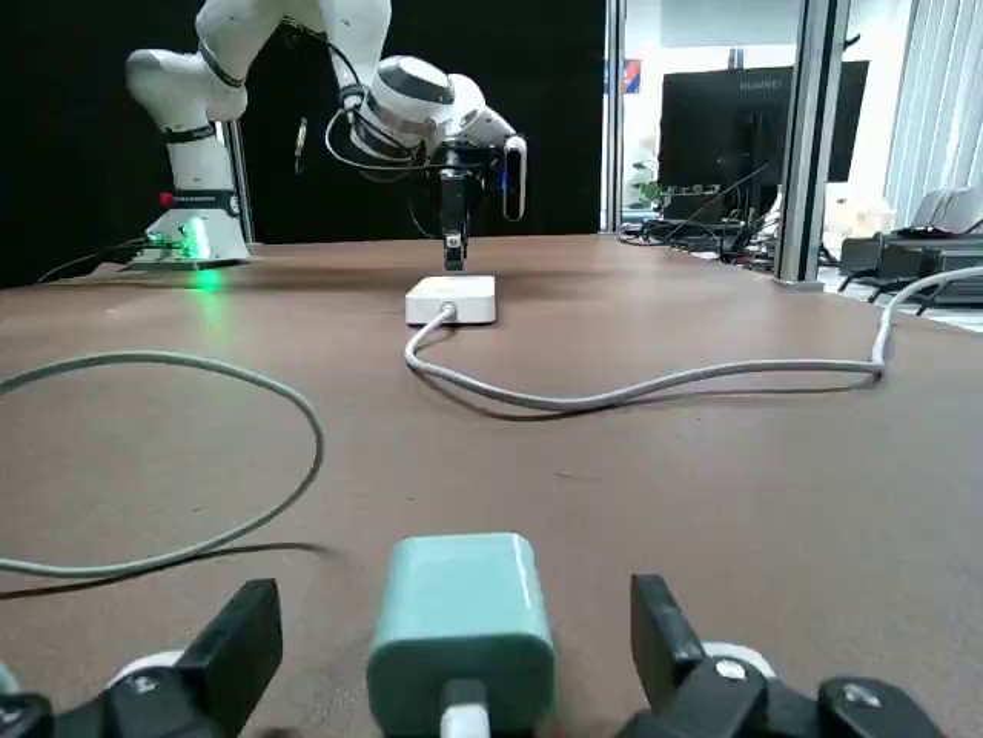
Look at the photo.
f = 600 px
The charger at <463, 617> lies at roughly 137 mm from the camera.
